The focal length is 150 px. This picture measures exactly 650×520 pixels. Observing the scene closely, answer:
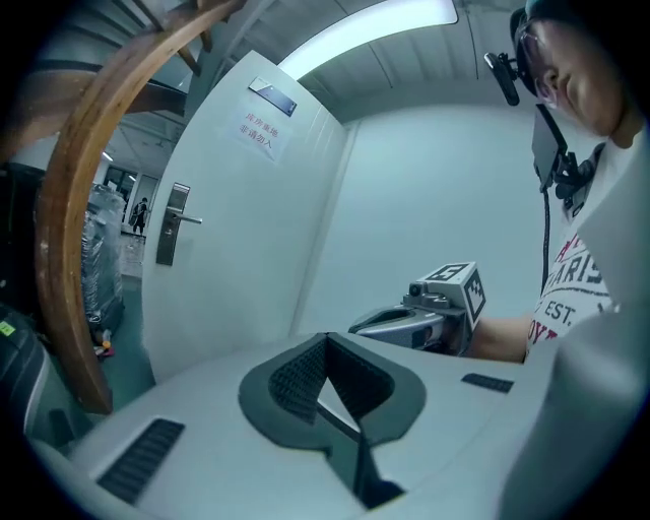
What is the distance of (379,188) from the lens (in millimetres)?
838

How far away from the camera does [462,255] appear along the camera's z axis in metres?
0.552

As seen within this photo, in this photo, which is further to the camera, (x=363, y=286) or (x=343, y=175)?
(x=343, y=175)

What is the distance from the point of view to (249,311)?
32.32 inches

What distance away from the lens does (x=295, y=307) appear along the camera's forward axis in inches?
42.78

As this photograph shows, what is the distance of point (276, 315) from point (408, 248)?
2.956 ft

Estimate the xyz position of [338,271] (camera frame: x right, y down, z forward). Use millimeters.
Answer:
(83, 70, 935)

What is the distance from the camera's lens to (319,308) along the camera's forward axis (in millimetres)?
984

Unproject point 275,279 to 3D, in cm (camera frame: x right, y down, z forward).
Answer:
(-30.5, 12.1, 91.7)

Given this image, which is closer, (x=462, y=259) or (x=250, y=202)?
(x=462, y=259)

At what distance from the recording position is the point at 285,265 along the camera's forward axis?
952 mm

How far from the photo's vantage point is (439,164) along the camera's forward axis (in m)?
0.634

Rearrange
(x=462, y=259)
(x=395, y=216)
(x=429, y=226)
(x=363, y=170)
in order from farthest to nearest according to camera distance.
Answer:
(x=363, y=170), (x=395, y=216), (x=429, y=226), (x=462, y=259)

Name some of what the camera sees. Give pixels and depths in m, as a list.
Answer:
- white door [234,234]: 0.684 m
- paper notice [258,132]: 0.620 m
- lever handle [189,219]: 0.495 m

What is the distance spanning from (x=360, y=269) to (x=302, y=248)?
412mm

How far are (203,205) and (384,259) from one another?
35.83 inches

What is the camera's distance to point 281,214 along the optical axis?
851mm

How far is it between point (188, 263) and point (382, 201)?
104.0 cm
